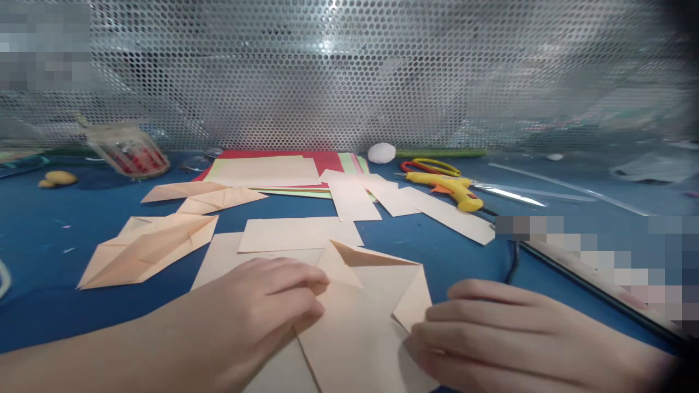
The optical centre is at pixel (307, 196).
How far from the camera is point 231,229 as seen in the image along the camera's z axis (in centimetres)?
23.2

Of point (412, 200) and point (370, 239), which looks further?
point (412, 200)

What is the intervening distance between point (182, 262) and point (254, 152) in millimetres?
356

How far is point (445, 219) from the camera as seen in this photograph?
0.252m

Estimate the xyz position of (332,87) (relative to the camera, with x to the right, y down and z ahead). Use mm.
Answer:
(63, -357, 430)

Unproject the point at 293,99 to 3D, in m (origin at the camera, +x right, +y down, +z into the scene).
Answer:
(-0.035, -0.333, 0.453)

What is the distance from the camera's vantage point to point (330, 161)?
0.411 meters

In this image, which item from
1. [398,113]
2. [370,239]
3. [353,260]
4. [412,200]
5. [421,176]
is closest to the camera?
[353,260]

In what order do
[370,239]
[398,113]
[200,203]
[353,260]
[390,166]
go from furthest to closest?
[398,113], [390,166], [200,203], [370,239], [353,260]

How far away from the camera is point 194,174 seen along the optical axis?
364 mm

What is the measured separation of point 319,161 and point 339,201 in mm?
177

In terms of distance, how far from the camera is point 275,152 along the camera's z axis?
17.89 inches

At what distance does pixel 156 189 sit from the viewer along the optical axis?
10.30 inches

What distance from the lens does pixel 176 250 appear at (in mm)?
201

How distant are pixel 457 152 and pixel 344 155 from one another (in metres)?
0.284

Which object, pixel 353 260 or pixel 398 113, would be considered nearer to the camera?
pixel 353 260

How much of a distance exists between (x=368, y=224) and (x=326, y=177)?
5.95 inches

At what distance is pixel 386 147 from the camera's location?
38.6cm

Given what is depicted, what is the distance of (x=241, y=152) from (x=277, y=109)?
18.7 cm

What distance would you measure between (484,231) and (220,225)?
1.181 ft

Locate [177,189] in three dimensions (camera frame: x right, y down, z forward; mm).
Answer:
(-201, -13, 267)

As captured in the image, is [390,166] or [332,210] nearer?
[332,210]

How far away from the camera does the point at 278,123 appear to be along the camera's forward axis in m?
0.498
